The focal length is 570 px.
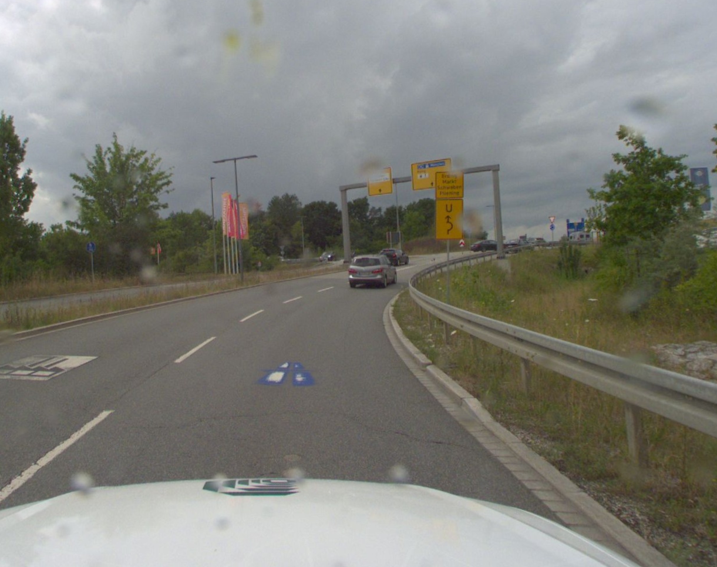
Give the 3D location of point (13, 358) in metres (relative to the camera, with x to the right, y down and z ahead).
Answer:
(-5.52, 1.21, 8.19)

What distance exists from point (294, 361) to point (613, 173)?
1564 cm

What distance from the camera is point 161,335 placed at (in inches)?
452

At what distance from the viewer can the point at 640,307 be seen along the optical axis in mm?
19403

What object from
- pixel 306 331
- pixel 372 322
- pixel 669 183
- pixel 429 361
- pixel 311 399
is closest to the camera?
pixel 311 399

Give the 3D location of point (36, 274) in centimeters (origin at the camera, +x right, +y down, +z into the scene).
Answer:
(-1824, -48, 2908)

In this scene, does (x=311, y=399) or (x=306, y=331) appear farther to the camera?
(x=306, y=331)

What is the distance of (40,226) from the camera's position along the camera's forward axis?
101ft

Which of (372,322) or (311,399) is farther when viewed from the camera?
(372,322)

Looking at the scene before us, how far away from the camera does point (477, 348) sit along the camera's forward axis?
769 cm

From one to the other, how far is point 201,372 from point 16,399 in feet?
8.30

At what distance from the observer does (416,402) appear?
6.51 m

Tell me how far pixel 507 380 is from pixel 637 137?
16.7 m

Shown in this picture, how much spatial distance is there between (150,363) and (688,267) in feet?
49.1

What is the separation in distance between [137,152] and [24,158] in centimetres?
1668

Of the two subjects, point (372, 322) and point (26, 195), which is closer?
point (372, 322)

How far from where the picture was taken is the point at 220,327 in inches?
512

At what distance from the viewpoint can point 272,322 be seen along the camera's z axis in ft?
46.8

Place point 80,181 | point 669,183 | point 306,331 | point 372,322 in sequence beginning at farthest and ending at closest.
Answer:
point 80,181 > point 669,183 > point 372,322 > point 306,331

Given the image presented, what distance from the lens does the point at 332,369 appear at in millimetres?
8268

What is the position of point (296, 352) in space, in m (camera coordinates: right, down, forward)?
(-1.17, 1.17, 9.75)

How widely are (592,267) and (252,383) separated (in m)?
51.0

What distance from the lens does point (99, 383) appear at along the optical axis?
22.4 feet
